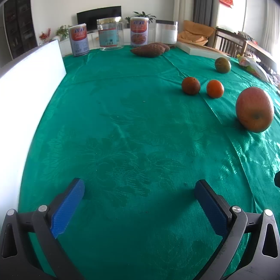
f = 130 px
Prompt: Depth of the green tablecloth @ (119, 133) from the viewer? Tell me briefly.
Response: The green tablecloth @ (119, 133) sits 5.9 inches from the camera.

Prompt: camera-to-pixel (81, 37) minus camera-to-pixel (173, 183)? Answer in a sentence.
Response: The additional distance from the camera to pixel (81, 37), beyond pixel (173, 183), is 7.9 inches.

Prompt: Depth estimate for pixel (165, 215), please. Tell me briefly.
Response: Pixel (165, 215) sits 3.8 inches from the camera.

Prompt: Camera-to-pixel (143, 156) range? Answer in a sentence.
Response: The distance from the camera to pixel (143, 156) comes out to 5.2 inches.

